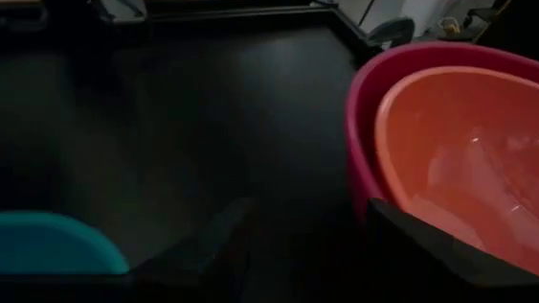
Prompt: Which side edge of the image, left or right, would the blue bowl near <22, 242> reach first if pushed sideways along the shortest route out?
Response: Left.

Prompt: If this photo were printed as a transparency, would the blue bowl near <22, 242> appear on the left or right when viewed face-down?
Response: Right.

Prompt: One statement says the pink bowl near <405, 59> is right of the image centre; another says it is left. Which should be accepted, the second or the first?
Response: The first.

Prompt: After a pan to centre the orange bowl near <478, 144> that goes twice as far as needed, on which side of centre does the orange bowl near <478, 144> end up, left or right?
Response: Left.

